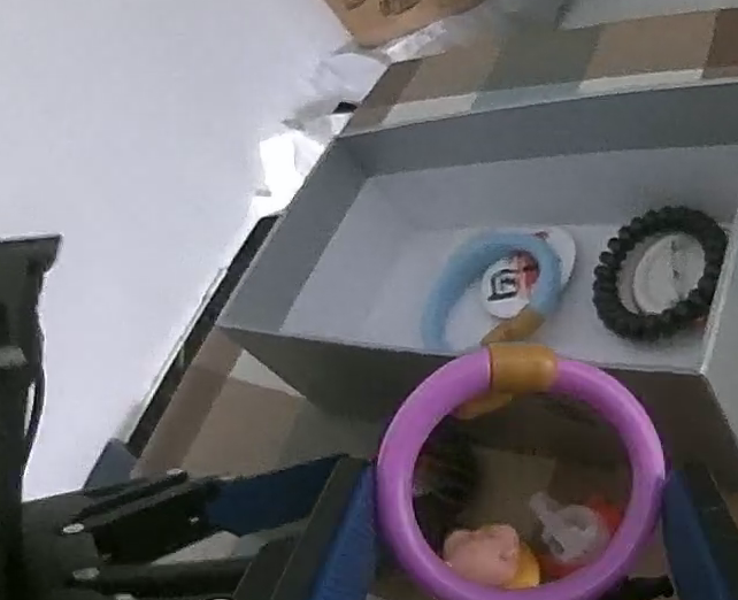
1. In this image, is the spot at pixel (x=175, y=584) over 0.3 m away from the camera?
No.
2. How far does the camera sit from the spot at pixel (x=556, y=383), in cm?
11.5 cm.
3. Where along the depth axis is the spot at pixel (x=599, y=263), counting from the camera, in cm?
24.2 cm.
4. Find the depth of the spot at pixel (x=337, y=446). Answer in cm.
27.4 cm.
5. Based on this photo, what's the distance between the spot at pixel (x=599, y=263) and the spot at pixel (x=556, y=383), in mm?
140 mm.
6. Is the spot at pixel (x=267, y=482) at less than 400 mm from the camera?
Yes.
